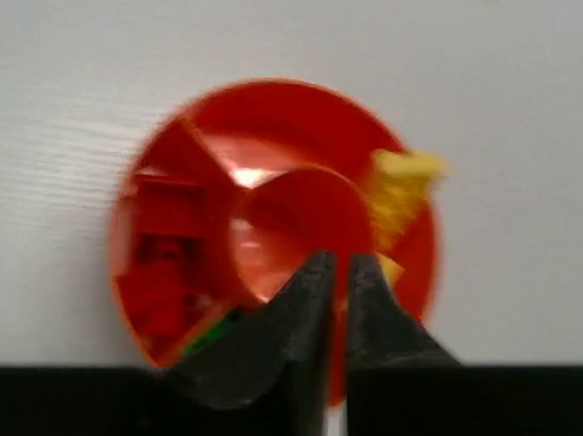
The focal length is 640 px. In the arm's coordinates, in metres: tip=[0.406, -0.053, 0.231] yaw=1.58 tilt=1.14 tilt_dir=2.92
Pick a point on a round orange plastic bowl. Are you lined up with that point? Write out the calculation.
Round orange plastic bowl: at (176, 243)
Going straight down, the gripper lands at: (228, 287)
Offset right in the picture: about -0.017 m
Offset up in the picture: about 0.020 m
Picture right, in the arm's axes = (cos(yaw), sin(yaw)) = (cos(1.58), sin(1.58)) = (-0.009, 1.000)
Picture up, in the arm's axes = (-sin(yaw), cos(yaw)) = (-1.000, -0.009)
Move = offset right * picture right + offset up * picture up = -0.017 * (-0.009, 1.000) + 0.020 * (-1.000, -0.009) = (-0.020, -0.017) m
New position = tip + move = (0.406, -0.053) + (-0.020, -0.017) = (0.386, -0.070) m
Distance to move = sqrt((-0.020)^2 + (-0.017)^2) = 0.026 m
Lined up (within 0.02 m)? 0.026 >= 0.02, so no
